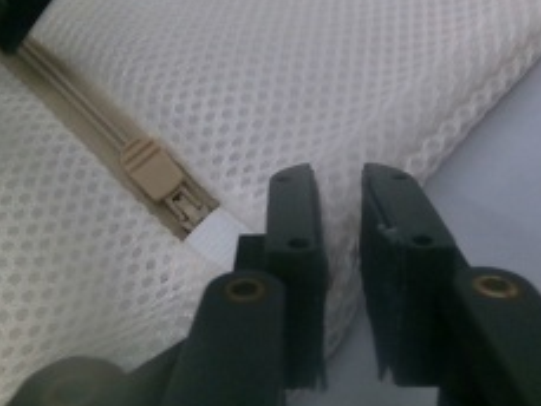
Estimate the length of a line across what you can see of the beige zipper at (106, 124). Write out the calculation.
True size ≈ 1.2 cm
Endpoints: (86, 144), (120, 111)
Apparent size = sqrt((120 - 86)^2 + (144 - 111)^2) = 47 px
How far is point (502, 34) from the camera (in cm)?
12.3
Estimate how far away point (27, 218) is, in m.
0.107
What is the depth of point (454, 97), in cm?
11.3
